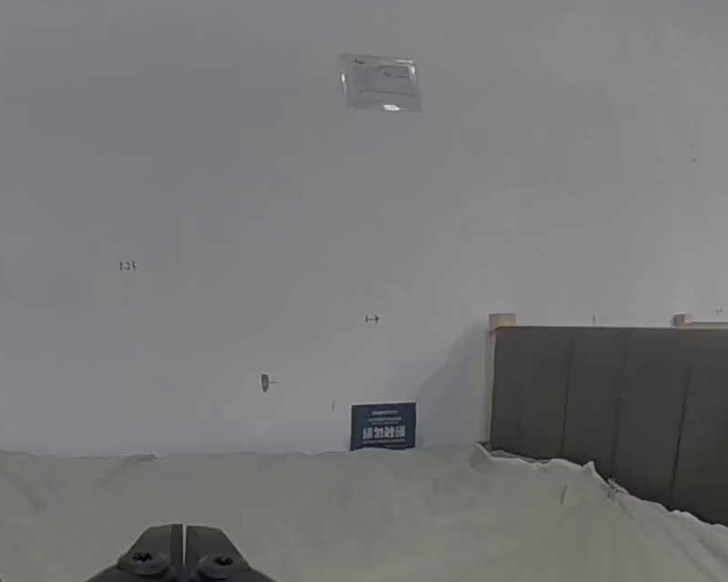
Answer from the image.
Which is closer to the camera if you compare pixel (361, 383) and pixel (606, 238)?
Pixel (361, 383)
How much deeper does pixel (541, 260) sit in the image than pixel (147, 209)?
1.1 feet
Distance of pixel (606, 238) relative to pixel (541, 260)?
1.0 feet
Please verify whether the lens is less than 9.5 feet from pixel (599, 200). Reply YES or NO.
YES
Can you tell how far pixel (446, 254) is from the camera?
4.6 feet
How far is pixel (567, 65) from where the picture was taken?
5.3 feet
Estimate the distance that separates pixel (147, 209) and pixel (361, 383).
2.3 feet
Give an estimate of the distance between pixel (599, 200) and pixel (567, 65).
1.5 feet
